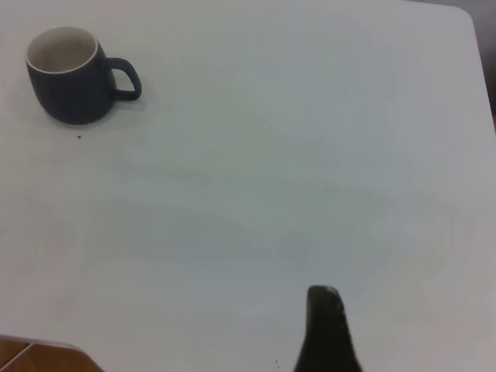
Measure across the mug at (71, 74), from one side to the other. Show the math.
Actual size ≈ 9.2 cm
Opposite edges: (36, 93), (106, 57)
Size in pixels = √((106 − 36)² + (93 − 57)²) = 79 px
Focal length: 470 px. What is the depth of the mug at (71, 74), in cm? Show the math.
Distance from the camera = focal length × actual size ÷ size in pixels = 470 × 9.2 ÷ 79 = 54.7 cm
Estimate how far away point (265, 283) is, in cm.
48.5
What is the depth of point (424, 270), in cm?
49.5
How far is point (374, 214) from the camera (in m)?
0.53
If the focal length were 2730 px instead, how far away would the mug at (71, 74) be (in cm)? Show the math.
Distance from the camera = focal length × actual size ÷ size in pixels = 2730 × 9.2 ÷ 79 = 317.9 cm
